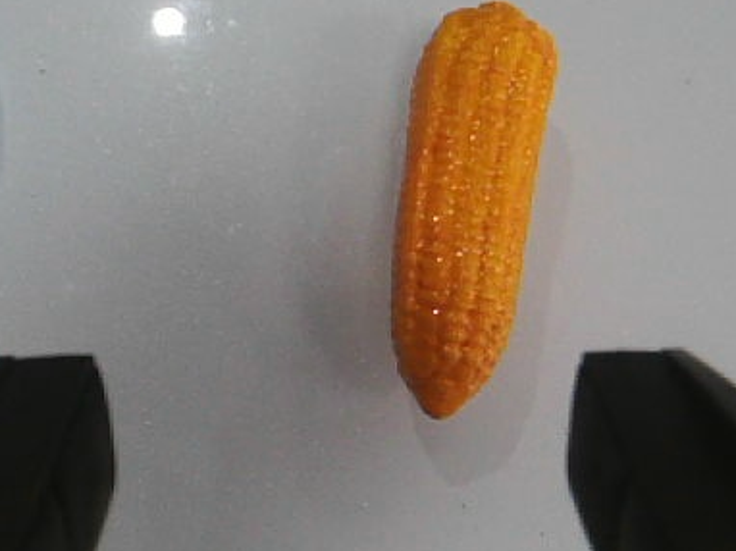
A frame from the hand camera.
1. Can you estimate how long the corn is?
13.5cm.
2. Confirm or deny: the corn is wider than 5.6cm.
No.
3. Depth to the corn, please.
30.4cm.
